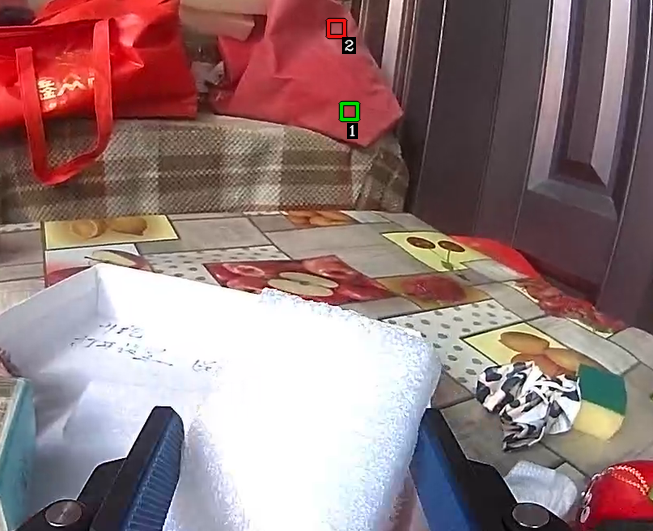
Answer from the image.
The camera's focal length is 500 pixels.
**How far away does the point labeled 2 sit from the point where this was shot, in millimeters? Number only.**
783

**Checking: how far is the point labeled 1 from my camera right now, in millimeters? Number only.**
776

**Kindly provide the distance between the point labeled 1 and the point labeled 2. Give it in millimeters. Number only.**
156

